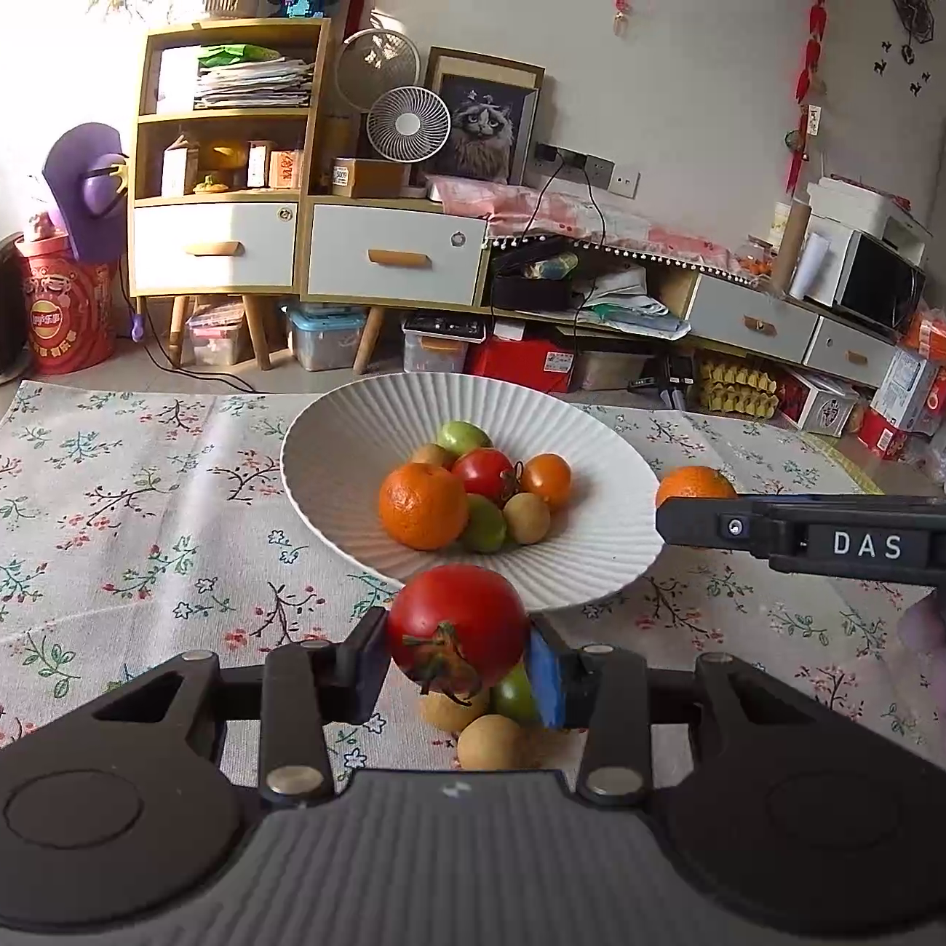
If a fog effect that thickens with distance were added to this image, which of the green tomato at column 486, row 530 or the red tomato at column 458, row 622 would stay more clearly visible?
the red tomato
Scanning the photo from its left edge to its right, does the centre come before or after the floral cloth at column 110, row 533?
after
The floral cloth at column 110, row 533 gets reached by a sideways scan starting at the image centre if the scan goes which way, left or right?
left
